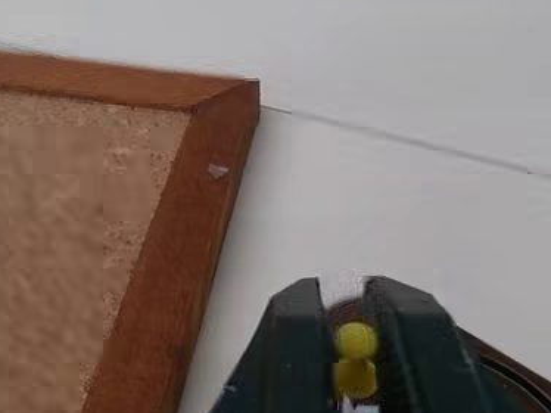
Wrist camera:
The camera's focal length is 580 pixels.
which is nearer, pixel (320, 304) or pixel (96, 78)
Pixel (320, 304) is in front.
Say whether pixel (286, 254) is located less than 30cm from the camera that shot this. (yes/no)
yes
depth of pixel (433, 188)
It's roughly 19.4cm from the lens.
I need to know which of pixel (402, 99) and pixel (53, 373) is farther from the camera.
My answer is pixel (402, 99).
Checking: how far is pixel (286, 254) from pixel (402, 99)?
Close to 8.5cm.
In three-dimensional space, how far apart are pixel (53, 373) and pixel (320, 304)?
~8.5cm
